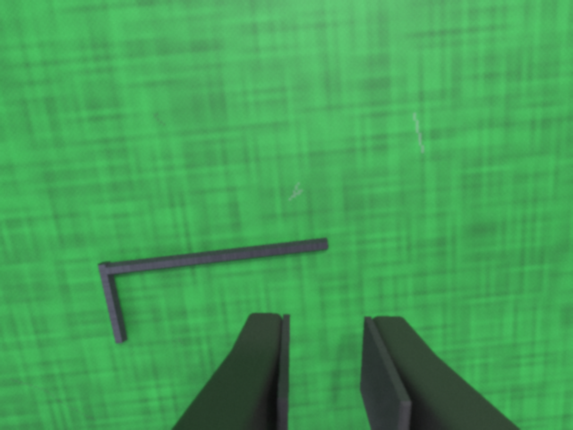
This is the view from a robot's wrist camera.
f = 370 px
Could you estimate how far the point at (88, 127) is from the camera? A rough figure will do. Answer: about 4 in
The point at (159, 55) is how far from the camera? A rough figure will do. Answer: about 4 in
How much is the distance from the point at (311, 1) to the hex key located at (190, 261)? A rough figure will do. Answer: about 3 in
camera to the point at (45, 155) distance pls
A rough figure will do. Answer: about 4 in
